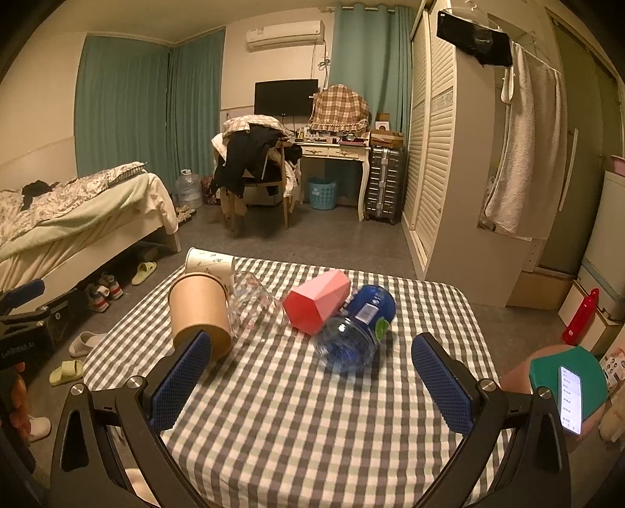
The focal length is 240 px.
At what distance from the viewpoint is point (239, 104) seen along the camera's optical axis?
94.93 inches

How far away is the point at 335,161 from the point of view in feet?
7.885

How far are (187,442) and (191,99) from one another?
3756 millimetres

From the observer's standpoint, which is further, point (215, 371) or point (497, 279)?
point (497, 279)

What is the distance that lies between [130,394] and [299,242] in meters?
1.780

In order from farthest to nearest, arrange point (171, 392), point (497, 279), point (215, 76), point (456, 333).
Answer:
point (215, 76)
point (497, 279)
point (456, 333)
point (171, 392)

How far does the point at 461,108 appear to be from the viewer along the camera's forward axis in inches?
29.16

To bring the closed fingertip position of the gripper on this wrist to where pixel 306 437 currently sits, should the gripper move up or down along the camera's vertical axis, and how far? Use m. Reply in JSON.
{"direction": "down", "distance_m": 0.137}

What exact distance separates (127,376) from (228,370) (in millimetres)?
150

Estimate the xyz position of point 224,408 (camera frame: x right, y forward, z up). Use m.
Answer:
(-0.096, 0.215, -0.159)

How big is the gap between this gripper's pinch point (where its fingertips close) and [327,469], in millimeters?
158

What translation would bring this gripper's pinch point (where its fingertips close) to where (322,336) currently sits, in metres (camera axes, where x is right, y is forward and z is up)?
(0.011, 0.140, -0.049)

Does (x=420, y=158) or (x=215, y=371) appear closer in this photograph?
(x=215, y=371)

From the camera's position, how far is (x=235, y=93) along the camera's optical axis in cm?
234.9

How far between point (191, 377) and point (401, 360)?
0.270 meters

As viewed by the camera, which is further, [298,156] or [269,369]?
[298,156]

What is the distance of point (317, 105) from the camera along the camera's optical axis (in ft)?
6.942

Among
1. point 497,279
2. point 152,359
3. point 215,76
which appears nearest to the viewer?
point 152,359

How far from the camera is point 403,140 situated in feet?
6.956

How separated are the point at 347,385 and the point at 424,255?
1.369 m

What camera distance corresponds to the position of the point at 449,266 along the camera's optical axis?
1110 millimetres

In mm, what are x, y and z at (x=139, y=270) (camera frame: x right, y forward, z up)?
(-1141, 1296, -56)

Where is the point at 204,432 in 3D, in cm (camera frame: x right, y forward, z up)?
(-11.1, 18.5, -17.6)

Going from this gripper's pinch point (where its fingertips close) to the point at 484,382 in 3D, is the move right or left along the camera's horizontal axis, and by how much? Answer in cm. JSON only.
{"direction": "right", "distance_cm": 6.0}

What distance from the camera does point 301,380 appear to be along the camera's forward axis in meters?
0.257

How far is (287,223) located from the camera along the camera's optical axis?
1.984 m

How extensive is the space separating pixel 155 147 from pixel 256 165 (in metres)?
2.438
